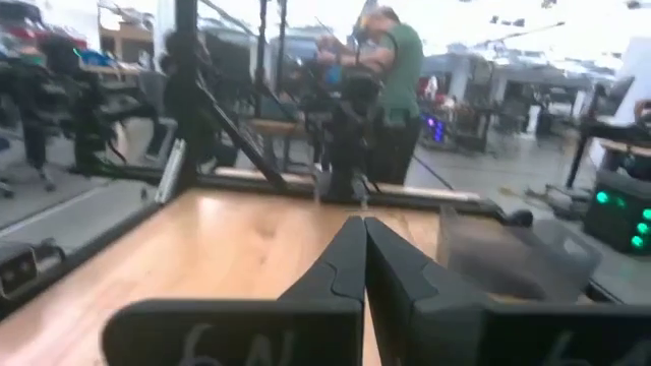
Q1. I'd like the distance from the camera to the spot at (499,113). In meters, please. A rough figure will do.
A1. 4.91 meters.

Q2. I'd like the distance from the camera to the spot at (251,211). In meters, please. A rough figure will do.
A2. 0.67 meters.

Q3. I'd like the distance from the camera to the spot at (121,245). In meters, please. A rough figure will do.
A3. 0.49 meters.

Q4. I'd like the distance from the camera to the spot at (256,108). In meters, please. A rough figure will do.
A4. 2.25 meters.

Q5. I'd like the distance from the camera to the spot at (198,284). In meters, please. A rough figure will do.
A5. 0.42 meters.

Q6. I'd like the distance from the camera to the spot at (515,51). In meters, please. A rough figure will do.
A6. 4.66 meters.

